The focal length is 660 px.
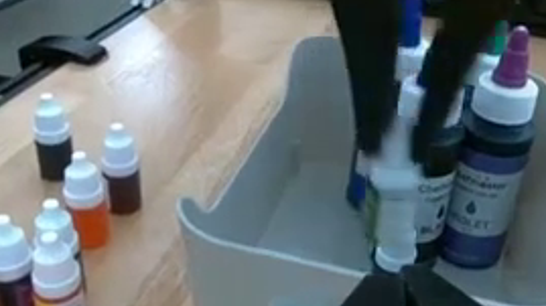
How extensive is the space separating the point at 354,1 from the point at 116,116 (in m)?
0.277

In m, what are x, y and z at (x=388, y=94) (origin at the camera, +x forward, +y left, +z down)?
(0.209, -0.037, -0.019)

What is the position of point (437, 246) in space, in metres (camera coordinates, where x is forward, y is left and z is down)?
(0.311, -0.080, 0.045)

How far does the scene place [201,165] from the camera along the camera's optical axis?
1.300 feet

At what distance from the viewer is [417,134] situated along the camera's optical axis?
0.208m

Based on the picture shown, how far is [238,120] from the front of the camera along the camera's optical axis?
0.445 m

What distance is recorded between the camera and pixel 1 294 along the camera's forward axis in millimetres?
276

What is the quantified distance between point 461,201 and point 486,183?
0.016 meters

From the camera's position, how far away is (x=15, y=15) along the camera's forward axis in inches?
109.37

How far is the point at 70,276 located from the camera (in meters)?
0.267

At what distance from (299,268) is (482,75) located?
138mm

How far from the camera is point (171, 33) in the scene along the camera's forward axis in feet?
1.875

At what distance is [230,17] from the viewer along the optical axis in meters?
0.609

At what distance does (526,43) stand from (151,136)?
241 mm

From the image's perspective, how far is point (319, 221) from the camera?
35.0 cm

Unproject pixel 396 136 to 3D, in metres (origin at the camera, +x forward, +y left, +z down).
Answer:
(0.220, -0.042, -0.005)
